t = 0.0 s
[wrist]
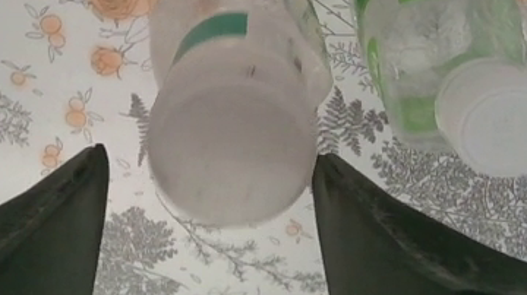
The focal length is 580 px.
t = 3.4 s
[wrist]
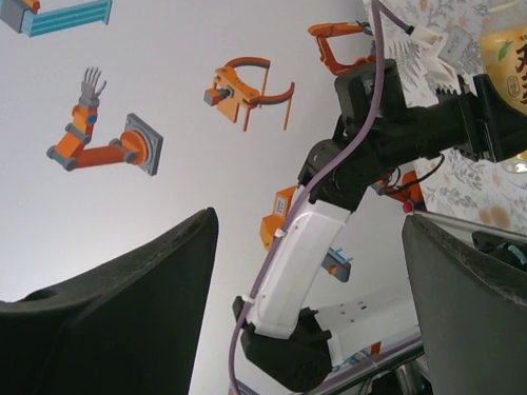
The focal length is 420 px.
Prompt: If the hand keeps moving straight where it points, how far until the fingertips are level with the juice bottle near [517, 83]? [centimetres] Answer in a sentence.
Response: The remaining forward travel before the fingers are even with the juice bottle near [517, 83] is 29.8 cm.

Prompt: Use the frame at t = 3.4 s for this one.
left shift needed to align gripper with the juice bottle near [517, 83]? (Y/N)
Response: N

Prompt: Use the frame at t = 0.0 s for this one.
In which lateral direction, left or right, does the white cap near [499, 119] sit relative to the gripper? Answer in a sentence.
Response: The white cap near [499, 119] lies to the gripper's right.

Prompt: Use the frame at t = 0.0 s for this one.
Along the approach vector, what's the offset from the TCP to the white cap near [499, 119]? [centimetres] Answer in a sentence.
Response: Measured along the approach axis, the fingertips are short of the white cap near [499, 119] by 2.0 cm.

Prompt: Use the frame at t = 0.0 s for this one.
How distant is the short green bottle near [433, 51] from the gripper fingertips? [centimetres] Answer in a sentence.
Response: From the end effector fingertips to the short green bottle near [433, 51] it is 9.6 cm.

